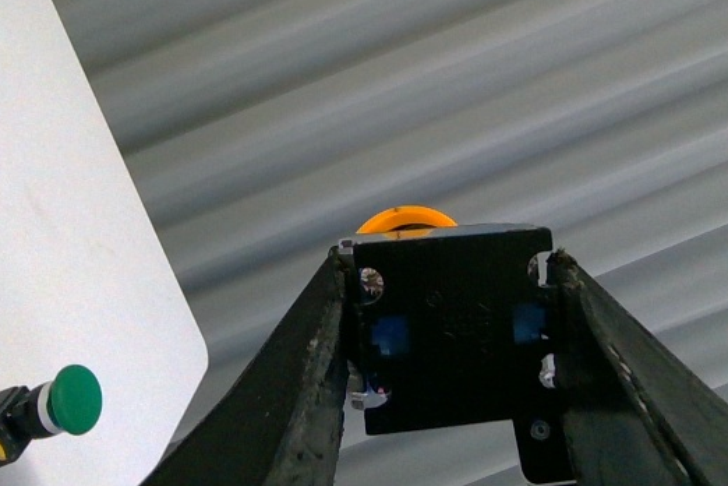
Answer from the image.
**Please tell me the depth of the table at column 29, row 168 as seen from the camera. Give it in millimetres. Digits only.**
504

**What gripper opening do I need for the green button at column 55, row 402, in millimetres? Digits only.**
34

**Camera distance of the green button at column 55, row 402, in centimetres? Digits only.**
30.8

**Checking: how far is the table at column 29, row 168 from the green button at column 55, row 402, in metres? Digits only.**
0.274

